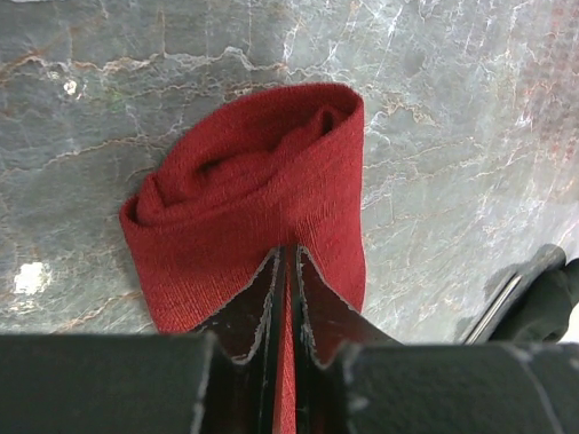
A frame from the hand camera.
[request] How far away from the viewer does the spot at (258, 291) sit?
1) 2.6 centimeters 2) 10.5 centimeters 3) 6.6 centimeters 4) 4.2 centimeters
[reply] 2
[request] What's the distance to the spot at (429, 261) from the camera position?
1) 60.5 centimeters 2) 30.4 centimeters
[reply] 2
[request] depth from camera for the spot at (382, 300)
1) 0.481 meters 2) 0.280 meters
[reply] 2
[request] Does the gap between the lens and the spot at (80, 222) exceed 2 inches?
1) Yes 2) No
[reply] 1
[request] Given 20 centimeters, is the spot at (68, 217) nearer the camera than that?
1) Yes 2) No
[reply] 1
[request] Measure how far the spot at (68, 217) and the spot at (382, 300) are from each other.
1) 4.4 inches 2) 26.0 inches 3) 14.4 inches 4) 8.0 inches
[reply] 4
